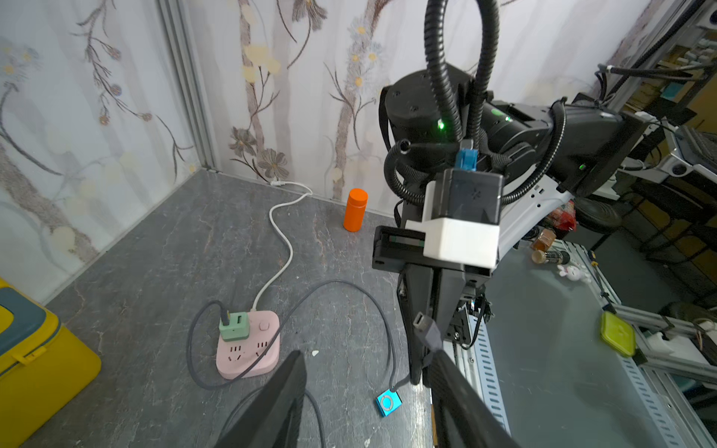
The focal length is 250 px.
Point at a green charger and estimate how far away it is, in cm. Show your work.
Location: (234, 327)
Opposite edges: (232, 312), (236, 340)
Span in pixels = √((236 − 232)² + (340 − 312)²) = 28 px
True span ≈ 4.5 cm
Depth = focal length × true span / span in pixels = 250 × 4.5 / 28 = 40.2 cm
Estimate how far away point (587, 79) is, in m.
0.59
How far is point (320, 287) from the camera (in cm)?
57.9
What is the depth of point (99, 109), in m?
0.50
